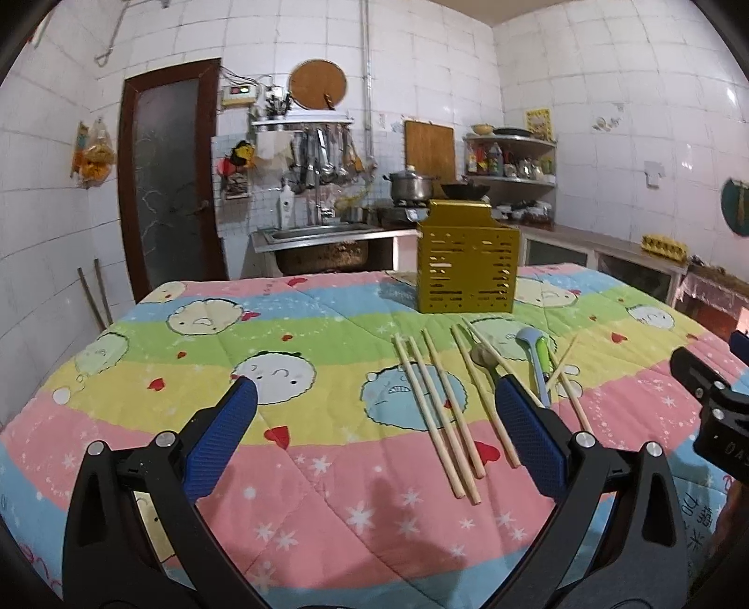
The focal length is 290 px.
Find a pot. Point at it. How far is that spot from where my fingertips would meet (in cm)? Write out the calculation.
Where the fingertips would meet: at (373, 374), depth ≈ 13.1 cm
Pot: at (407, 184), depth ≈ 146.1 cm
Ahead = object depth − fingertip depth = 146.1 − 13.1 = 133.0 cm
Right of the fingertips ≈ 17.4 cm
Down from the fingertips ≈ -64.3 cm
Straight-line distance = √(ahead² + right² + down²) = √(133.0² + 17.4² + (-64.3)²) = 148.7 cm
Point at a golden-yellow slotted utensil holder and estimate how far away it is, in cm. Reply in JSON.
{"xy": [466, 252], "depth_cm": 39.8}
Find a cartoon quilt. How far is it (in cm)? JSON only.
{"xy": [334, 504], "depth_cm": 14.9}
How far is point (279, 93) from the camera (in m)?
1.299
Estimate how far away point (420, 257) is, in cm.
41.2
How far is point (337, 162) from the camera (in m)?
1.557
